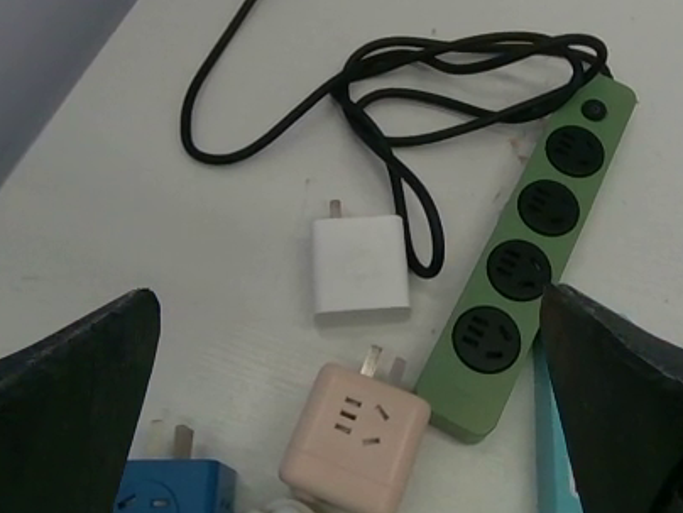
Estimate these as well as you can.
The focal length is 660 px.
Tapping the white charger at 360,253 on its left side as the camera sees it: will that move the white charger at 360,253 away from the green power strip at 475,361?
no
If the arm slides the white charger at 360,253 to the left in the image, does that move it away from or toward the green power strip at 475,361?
away from
